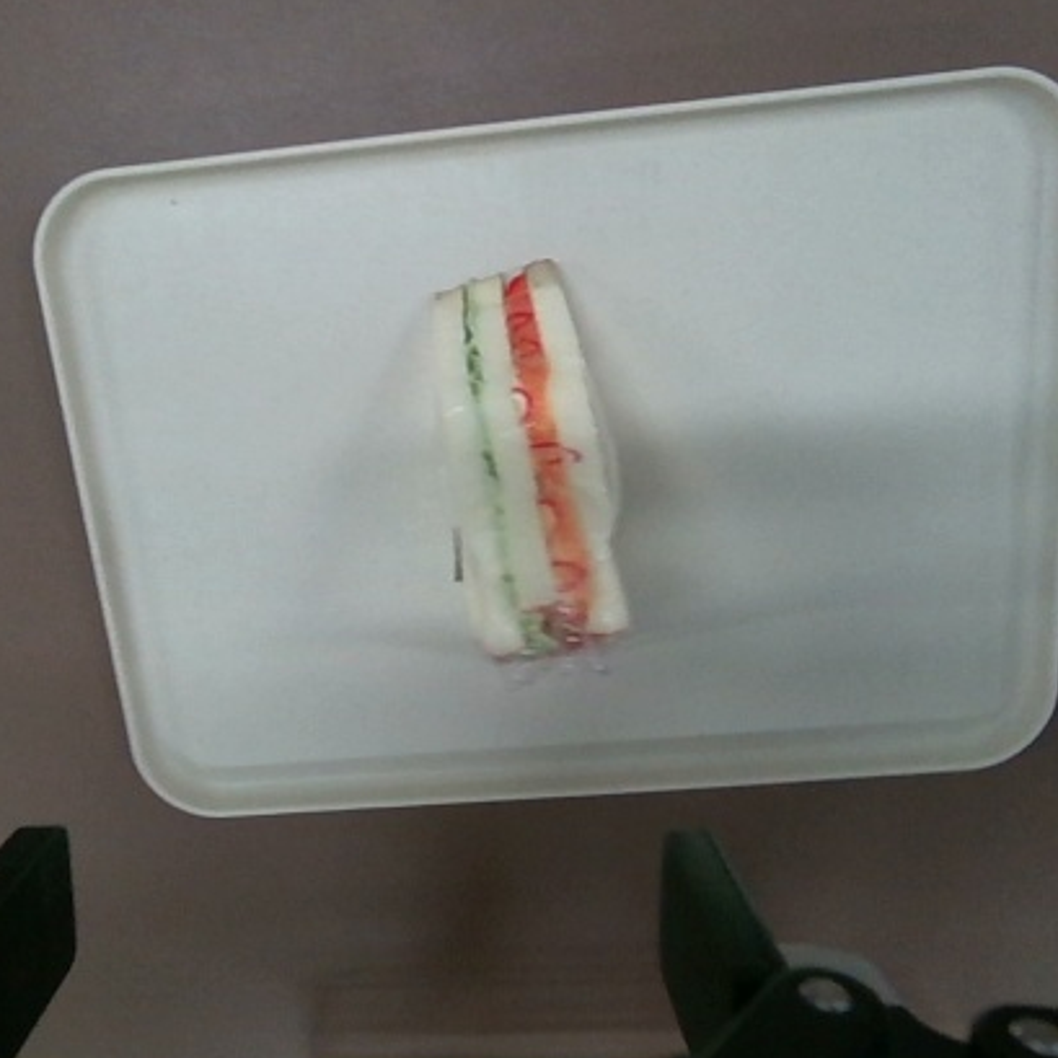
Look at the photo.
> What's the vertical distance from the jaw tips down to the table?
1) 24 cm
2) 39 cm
1) 24 cm
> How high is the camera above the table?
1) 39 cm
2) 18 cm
1) 39 cm
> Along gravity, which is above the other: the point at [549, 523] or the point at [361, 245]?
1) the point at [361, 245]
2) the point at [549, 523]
2) the point at [549, 523]
